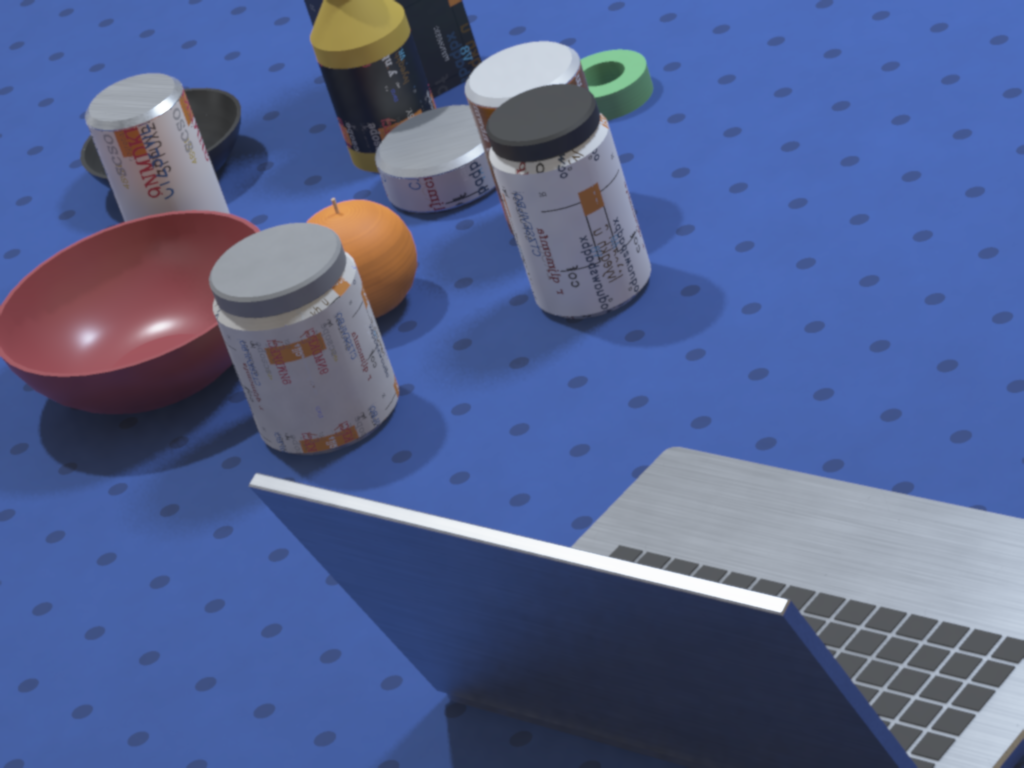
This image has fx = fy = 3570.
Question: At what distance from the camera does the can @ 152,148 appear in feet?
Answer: 7 feet

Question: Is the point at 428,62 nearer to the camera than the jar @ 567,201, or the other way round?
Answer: the jar @ 567,201

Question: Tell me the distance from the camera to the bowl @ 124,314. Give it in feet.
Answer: 8 feet

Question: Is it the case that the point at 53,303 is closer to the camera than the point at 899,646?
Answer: no

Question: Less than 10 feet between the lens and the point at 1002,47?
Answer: yes

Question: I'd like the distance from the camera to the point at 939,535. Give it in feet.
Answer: 6 feet

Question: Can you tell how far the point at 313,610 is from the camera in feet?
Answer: 7 feet

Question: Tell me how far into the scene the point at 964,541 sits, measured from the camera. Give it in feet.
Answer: 6 feet

